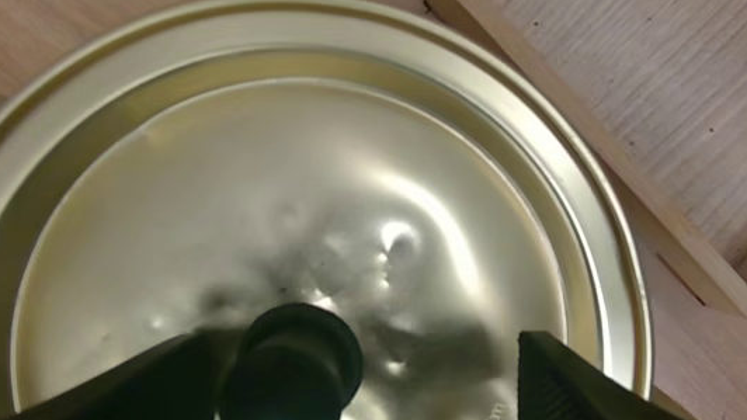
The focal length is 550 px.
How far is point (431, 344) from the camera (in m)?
0.13
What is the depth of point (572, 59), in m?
0.20
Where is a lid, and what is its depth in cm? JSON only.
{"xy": [240, 156], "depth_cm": 13.0}
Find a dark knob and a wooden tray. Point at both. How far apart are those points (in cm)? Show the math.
Dark knob: at (291, 382), depth ≈ 10.0 cm
Wooden tray: at (694, 10), depth ≈ 20.0 cm
Gap across the image ≈ 16.5 cm
Depth gap = 20.0 - 10.0 = 10.0 cm
Total distance = sqrt(gap across the image^2 + depth gap^2) = sqrt(16.5^2 + 10.0^2) = 19.3 cm
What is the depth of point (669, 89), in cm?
20.1
